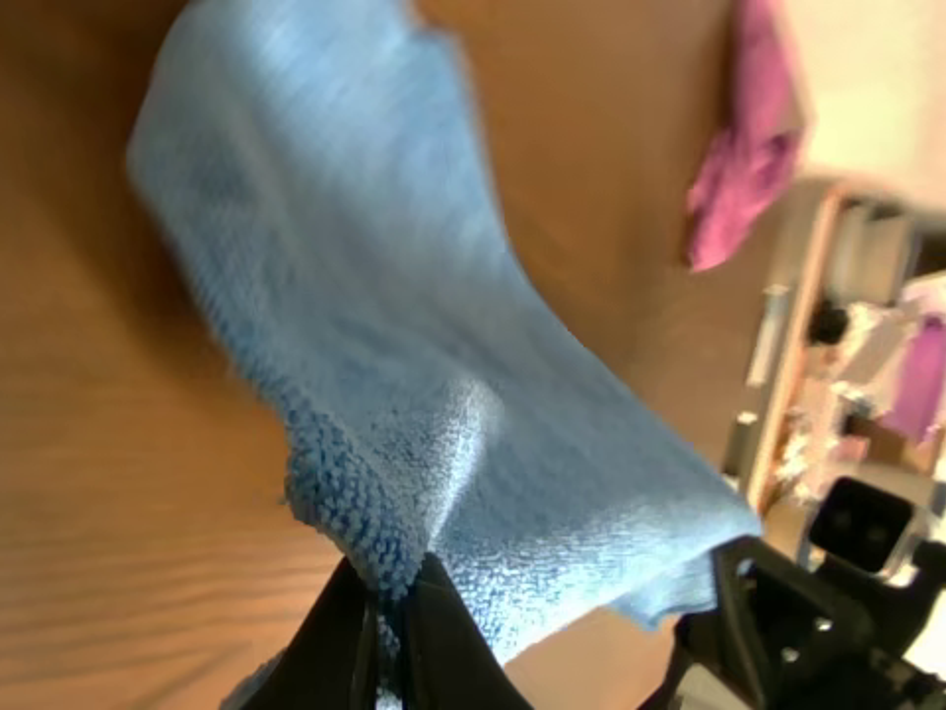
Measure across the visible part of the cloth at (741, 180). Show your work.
Actual size ≈ 19.4 cm
Endpoints: (720, 263), (778, 37)
Size in the image = √((778 - 720)² + (263 - 37)²) = 233 px
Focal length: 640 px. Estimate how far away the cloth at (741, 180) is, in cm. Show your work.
Distance = focal length × actual size / size in the image = 640 × 19.4 / 233 = 53.3 cm
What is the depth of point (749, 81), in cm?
54.4
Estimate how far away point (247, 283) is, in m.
0.19
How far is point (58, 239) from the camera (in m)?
0.18
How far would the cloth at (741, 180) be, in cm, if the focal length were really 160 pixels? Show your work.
Distance = focal length × actual size / size in the image = 160 × 19.4 / 233 = 13.3 cm
